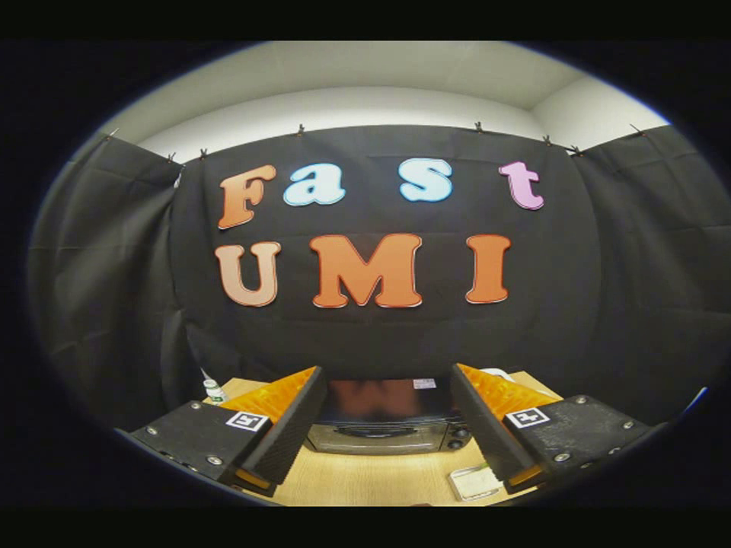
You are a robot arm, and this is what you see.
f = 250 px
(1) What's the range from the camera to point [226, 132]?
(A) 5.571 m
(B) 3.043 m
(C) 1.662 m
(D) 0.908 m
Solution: (D) 0.908 m
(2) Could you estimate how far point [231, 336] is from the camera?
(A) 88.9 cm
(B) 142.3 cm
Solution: (A) 88.9 cm
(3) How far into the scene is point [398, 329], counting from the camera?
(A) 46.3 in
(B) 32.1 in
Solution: (B) 32.1 in
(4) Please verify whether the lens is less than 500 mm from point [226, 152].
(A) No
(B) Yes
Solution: (A) No
